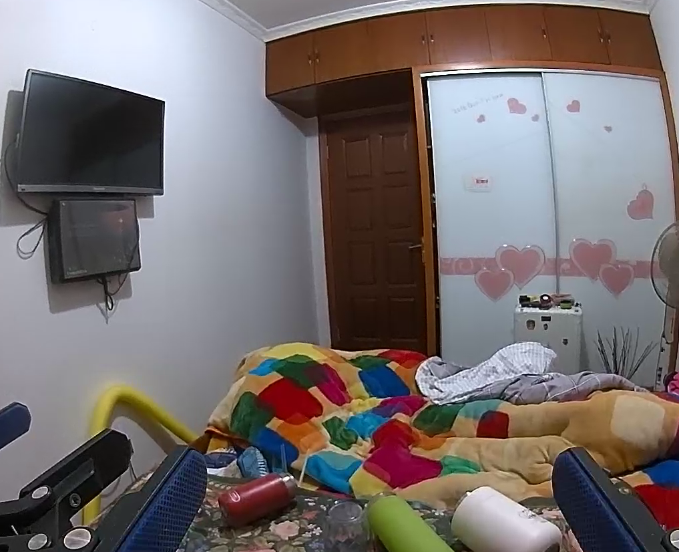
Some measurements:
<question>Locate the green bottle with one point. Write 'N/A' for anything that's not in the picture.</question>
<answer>(418,546)</answer>
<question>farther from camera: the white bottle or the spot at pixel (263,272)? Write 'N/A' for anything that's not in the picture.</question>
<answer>The spot at pixel (263,272).</answer>
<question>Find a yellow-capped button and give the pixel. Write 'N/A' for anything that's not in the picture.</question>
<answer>N/A</answer>
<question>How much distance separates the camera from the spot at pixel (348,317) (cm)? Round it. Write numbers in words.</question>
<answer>Three hundred twenty-eight centimetres.</answer>
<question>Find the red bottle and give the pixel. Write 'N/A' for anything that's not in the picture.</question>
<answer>(255,497)</answer>
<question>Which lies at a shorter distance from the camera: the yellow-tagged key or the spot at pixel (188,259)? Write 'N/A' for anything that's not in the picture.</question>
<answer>N/A</answer>
